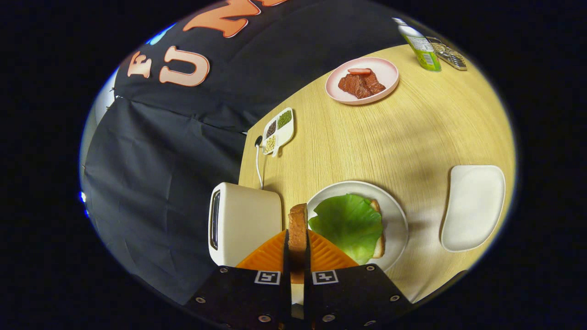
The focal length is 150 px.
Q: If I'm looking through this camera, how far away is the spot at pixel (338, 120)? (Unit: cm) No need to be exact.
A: 32 cm
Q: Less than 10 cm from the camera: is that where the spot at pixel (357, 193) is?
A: no
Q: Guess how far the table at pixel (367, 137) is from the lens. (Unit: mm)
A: 259 mm
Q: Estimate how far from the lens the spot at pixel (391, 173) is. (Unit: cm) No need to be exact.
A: 21 cm
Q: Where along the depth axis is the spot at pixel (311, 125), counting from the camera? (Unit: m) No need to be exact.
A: 0.39 m
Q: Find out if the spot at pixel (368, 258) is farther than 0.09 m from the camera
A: yes
